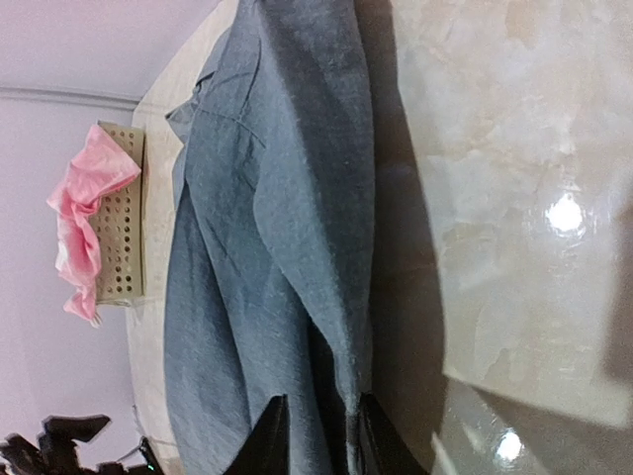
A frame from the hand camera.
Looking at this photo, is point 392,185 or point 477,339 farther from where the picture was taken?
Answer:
point 392,185
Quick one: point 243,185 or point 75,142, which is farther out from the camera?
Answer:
point 75,142
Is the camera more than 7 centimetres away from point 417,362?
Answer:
yes
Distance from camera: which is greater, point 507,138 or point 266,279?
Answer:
point 266,279
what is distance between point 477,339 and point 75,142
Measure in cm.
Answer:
78.3 centimetres
